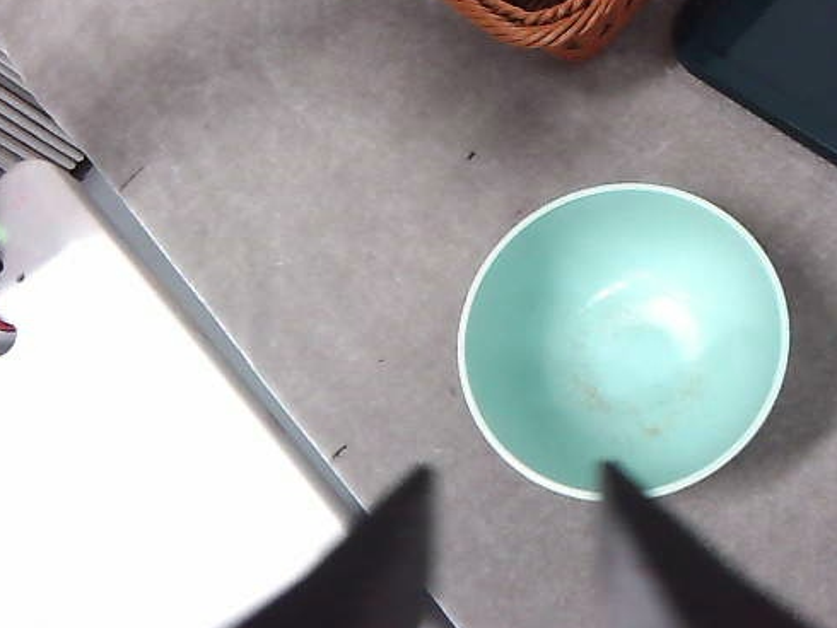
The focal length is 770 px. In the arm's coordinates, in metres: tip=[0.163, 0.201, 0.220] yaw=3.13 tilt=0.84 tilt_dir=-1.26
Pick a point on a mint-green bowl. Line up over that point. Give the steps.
Mint-green bowl: at (622, 338)
Going straight down, the gripper lands at: (683, 576)
Gap right in the image ≈ -0.017 m
Gap up in the image ≈ 0.096 m
Image right, in the arm's axes = (cos(yaw), sin(yaw)) = (cos(3.13), sin(3.13)) = (-1.000, 0.012)
Image up, in the arm's axes = (-sin(yaw), cos(yaw)) = (-0.012, -1.000)
Move = gap right × image right + gap up × image up = -0.017 × (-1.000, 0.012) + 0.096 × (-0.012, -1.000) = (0.016, -0.096) m
Goal = tip + move = (0.163, 0.201) + (0.016, -0.096) = (0.179, 0.105) m
Distance to move = √(0.016² + (-0.096)²) = 0.097 m
Lined up to begin with (within 0.02 m)? 0.097 ≥ 0.02, so no
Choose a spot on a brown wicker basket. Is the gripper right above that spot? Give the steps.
Brown wicker basket: at (573, 11)
Going straight down, the gripper lands at: (683, 576)
Gap right in the image ≈ -0.018 m
Gap up in the image ≈ 0.218 m
Image right, in the arm's axes = (cos(yaw), sin(yaw)) = (cos(3.13), sin(3.13)) = (-1.000, 0.012)
Image up, in the arm's axes = (-sin(yaw), cos(yaw)) = (-0.012, -1.000)
Move = gap right × image right + gap up × image up = -0.018 × (-1.000, 0.012) + 0.218 × (-0.012, -1.000) = (0.015, -0.218) m
Goal = tip + move = (0.163, 0.201) + (0.015, -0.218) = (0.178, -0.017) m
Distance to move = √(0.015² + (-0.218)²) = 0.219 m
Lined up (within 0.02 m)? 0.219 ≥ 0.02, so no
